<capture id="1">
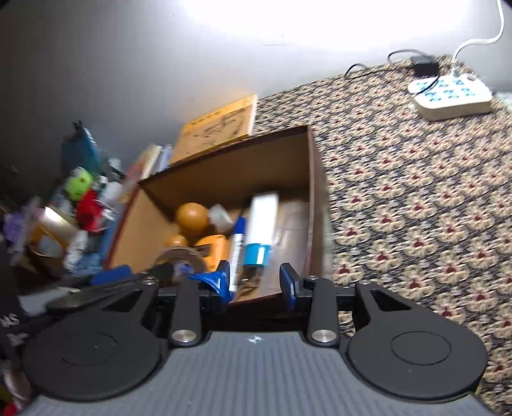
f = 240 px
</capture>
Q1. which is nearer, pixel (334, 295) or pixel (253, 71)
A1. pixel (334, 295)

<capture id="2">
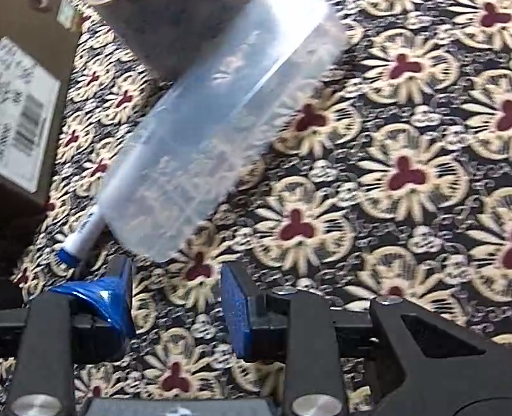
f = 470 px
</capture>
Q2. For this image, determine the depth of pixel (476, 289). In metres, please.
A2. 0.150 meters

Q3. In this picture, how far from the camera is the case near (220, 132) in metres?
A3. 0.206 meters

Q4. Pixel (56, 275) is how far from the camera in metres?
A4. 0.260 meters

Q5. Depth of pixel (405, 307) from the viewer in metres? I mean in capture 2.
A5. 0.091 meters

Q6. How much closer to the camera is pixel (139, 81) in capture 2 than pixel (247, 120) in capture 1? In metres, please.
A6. 0.250 meters

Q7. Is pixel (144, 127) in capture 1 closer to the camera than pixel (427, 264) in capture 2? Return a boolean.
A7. false

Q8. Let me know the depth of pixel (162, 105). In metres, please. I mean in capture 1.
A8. 0.653 meters

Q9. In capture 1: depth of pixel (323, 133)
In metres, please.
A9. 0.418 meters

